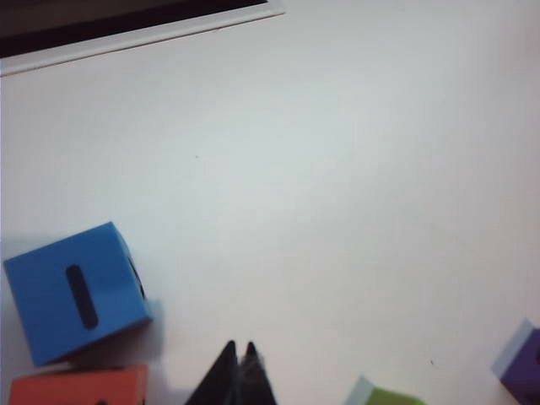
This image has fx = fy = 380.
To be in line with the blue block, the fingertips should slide 8.5 cm to the left.
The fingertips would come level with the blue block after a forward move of 7.2 cm.
